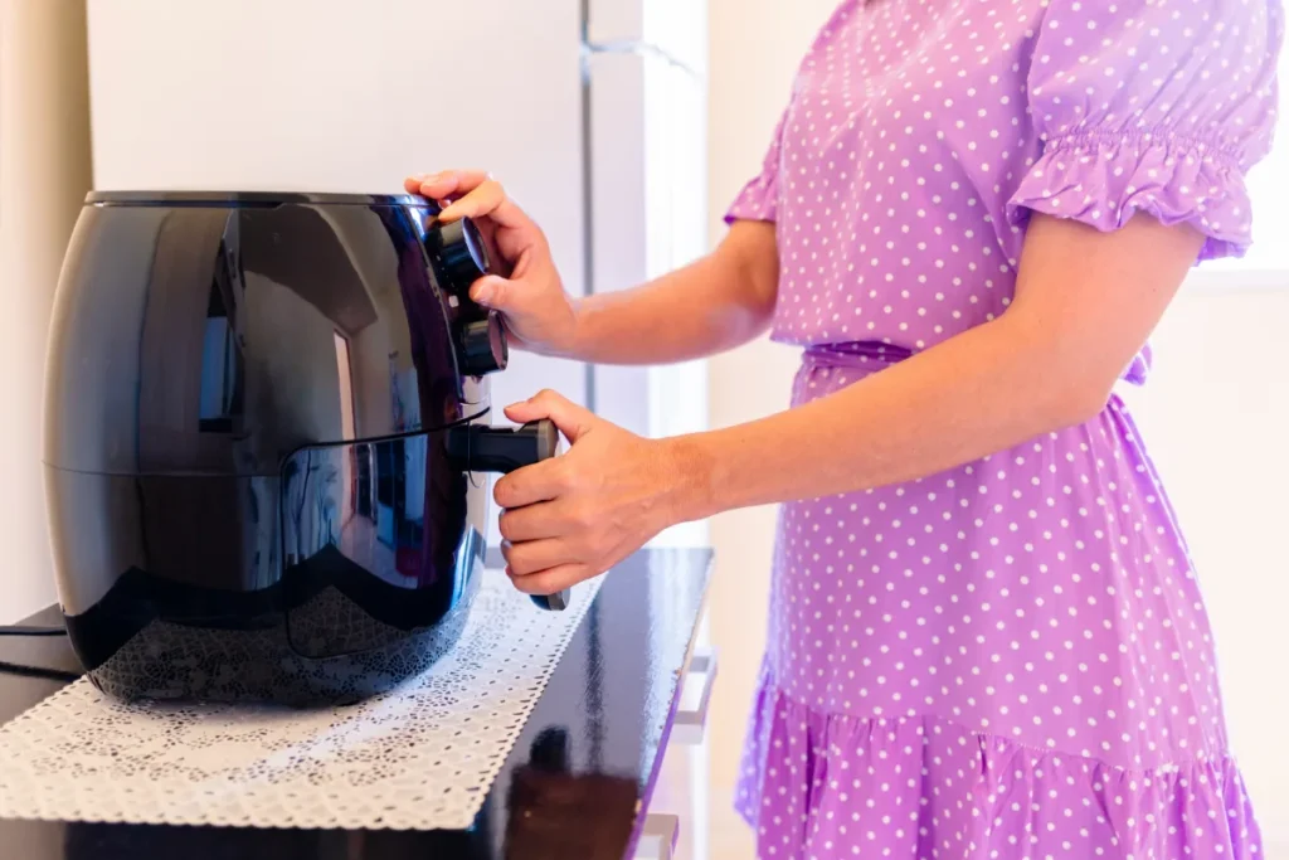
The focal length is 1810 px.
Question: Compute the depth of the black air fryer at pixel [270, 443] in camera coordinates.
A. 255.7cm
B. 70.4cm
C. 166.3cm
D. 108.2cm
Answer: D

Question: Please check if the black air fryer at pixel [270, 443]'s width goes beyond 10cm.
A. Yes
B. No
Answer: A

